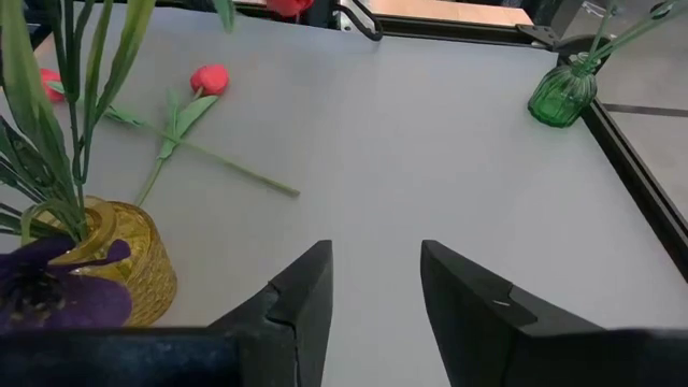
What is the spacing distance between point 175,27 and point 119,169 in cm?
24.8

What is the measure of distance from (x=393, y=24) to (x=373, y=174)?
303 millimetres

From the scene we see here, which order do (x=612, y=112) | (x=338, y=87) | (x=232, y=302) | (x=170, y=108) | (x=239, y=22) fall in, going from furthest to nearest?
(x=612, y=112) > (x=239, y=22) > (x=338, y=87) > (x=170, y=108) > (x=232, y=302)

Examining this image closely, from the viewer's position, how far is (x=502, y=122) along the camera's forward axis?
0.439 meters

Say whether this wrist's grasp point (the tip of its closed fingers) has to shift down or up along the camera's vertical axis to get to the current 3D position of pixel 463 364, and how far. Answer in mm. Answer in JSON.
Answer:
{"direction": "down", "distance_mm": 19}

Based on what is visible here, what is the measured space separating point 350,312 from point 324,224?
0.085 meters

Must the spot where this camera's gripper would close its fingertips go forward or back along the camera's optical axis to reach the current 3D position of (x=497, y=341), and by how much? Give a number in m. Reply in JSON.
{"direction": "back", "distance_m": 0.047}

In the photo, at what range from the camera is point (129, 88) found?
1.308 feet

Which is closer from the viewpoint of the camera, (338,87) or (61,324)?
(61,324)

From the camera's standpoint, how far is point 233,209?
32.4 cm

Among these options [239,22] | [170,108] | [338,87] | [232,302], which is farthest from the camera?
[239,22]

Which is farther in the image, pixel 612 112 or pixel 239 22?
pixel 612 112

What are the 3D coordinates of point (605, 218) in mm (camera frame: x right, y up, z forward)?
(277, -24, 365)

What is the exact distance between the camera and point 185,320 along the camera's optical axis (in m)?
0.263

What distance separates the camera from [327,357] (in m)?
0.257

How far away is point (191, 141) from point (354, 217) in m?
0.191

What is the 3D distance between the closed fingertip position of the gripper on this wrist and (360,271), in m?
0.197

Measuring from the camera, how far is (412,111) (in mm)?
430

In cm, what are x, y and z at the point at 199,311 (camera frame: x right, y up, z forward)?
(-11.4, -9.0, 26.8)

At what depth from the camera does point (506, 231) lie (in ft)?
1.121

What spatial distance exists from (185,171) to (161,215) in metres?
0.052

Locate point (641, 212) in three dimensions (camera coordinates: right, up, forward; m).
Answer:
(0.324, -0.018, 0.375)

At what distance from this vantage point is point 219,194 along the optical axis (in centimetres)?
33.1

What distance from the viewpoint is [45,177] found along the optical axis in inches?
5.57

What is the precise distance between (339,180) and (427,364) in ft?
0.608

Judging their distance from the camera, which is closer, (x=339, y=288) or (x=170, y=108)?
(x=339, y=288)

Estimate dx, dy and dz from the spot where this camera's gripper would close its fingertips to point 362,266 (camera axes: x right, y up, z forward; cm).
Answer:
(0.5, -4.3, 19.5)
